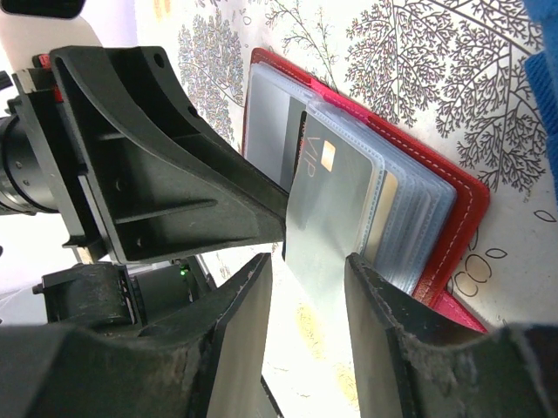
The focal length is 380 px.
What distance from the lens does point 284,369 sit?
0.278 meters

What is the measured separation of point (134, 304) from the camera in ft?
1.344

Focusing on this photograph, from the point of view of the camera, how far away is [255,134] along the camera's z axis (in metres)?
0.224

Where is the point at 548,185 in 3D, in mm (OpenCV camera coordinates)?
(70, -6, 92)

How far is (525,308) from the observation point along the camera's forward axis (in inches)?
4.09

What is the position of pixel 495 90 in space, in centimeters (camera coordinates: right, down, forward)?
(6.1, -3.3, 10.1)

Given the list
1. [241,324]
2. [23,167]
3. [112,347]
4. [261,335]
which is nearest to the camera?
[112,347]

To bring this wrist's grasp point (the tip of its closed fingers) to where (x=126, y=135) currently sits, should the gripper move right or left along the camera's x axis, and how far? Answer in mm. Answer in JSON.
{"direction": "left", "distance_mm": 73}

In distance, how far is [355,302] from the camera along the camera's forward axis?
0.113 meters

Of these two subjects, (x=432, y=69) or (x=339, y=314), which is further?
(x=339, y=314)

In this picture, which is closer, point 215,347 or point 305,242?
point 215,347

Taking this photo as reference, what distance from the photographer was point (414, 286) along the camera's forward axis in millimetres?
135

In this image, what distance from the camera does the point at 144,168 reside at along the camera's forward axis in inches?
6.85

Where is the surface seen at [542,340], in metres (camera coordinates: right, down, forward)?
(0.023, 0.011, 0.030)

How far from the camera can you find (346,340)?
19.4cm

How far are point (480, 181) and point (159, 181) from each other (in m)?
0.133

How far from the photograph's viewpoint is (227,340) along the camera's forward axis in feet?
0.240

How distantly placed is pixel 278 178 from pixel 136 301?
278mm

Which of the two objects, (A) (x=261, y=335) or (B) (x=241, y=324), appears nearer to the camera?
(B) (x=241, y=324)

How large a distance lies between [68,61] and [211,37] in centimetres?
15.0

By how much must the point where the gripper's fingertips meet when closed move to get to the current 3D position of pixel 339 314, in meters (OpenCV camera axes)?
(0.017, 0.030, 0.026)

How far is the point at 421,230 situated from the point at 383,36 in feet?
0.235

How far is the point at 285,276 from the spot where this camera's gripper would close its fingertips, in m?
0.101

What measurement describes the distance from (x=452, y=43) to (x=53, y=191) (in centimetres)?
17.5

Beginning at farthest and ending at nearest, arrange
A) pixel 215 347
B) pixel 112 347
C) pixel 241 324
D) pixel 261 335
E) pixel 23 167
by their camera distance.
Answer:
pixel 23 167
pixel 261 335
pixel 241 324
pixel 215 347
pixel 112 347

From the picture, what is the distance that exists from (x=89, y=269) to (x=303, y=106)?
32.9 centimetres

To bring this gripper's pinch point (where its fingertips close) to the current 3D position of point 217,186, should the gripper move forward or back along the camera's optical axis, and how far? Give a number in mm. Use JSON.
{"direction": "forward", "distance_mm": 24}
